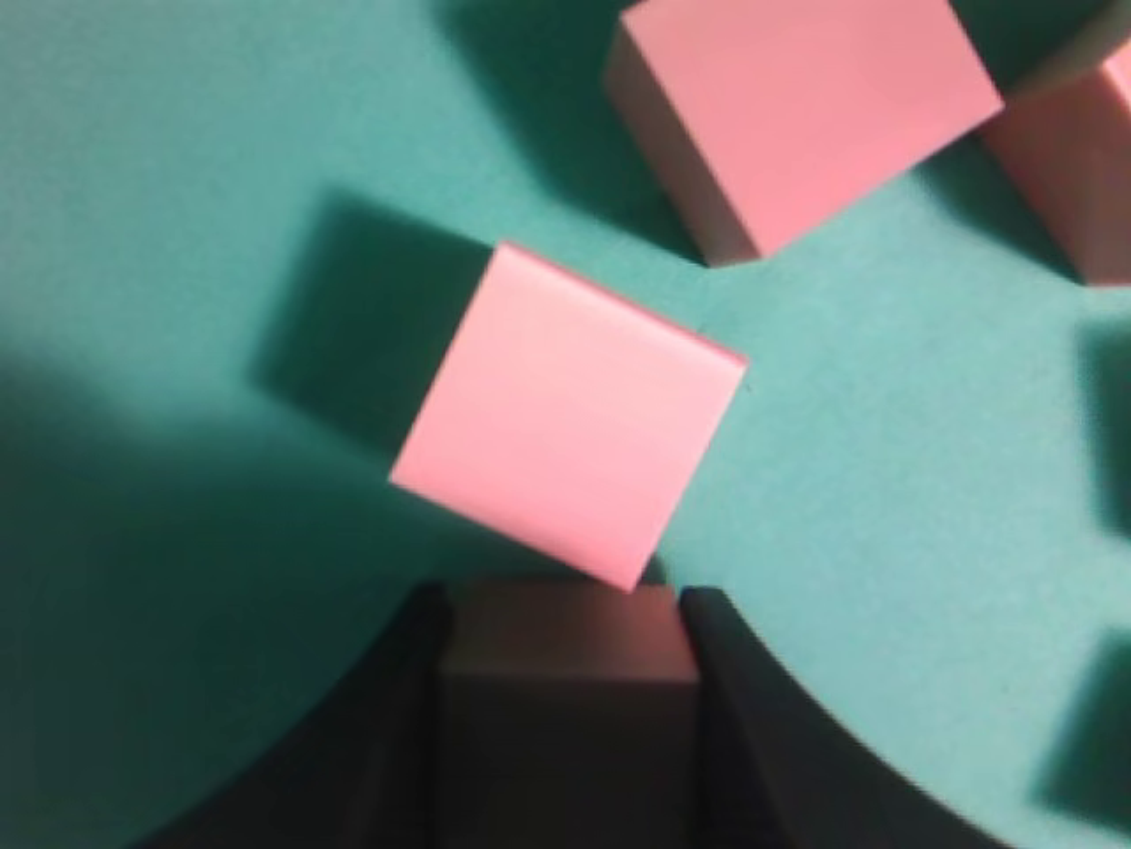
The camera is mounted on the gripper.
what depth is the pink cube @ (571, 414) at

9.5 cm

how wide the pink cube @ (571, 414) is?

3.0 cm

